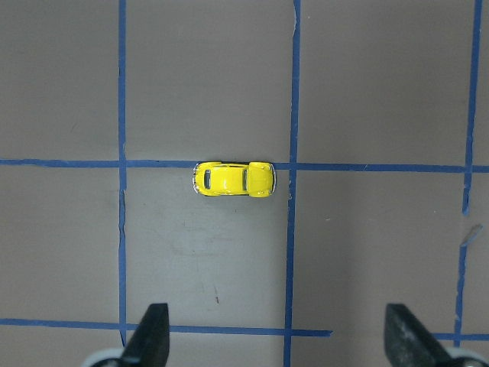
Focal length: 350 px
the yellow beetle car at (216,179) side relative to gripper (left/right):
left
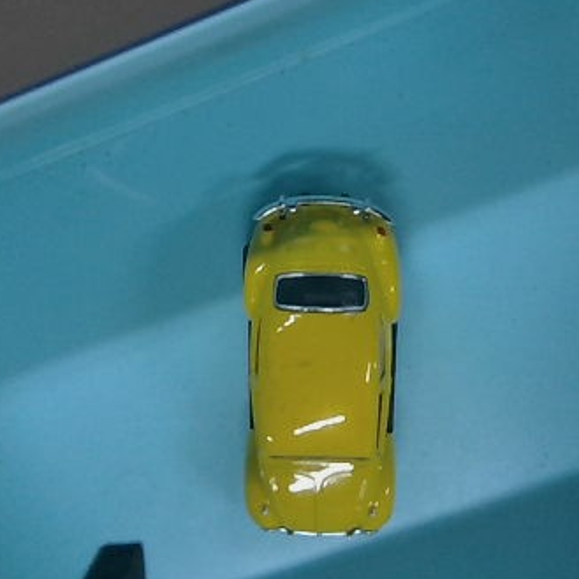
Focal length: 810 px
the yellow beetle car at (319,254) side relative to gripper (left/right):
left
